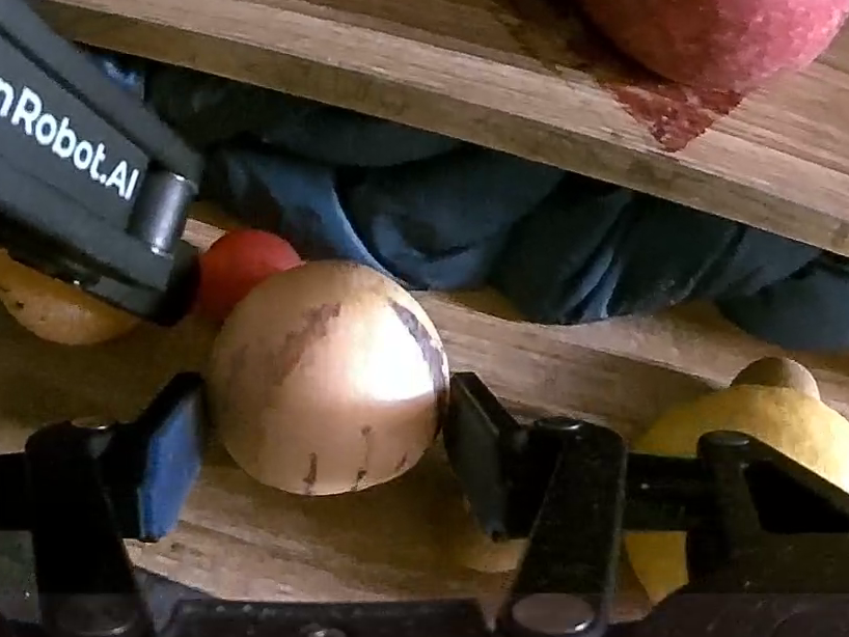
> open gripper how much for the tan round fruit at pixel <326, 377>, in centimeters? A rough figure will do. Don't use digits.
four centimetres
